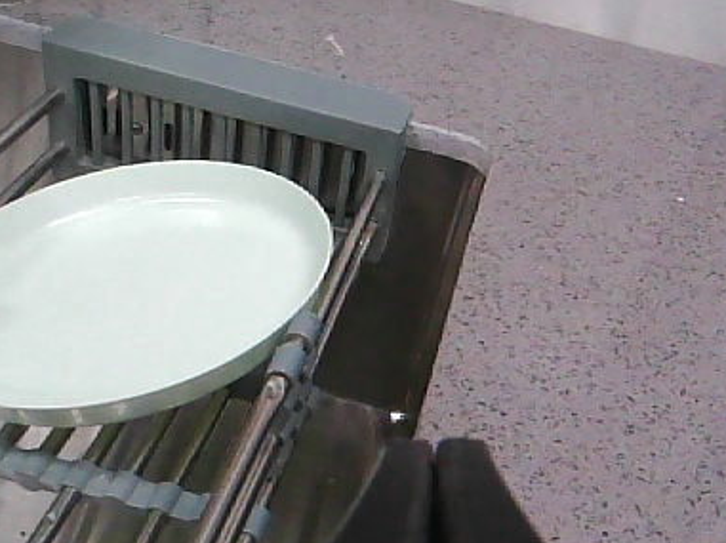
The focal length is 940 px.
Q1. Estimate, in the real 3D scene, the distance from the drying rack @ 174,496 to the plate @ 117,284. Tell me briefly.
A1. Straight-line distance, the drying rack @ 174,496 to the plate @ 117,284: 0.118 meters.

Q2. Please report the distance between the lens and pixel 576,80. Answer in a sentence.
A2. The distance between the camera and pixel 576,80 comes out to 0.566 meters.

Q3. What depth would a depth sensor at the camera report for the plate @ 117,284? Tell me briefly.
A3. From the lens, the plate @ 117,284 is about 0.448 meters away.

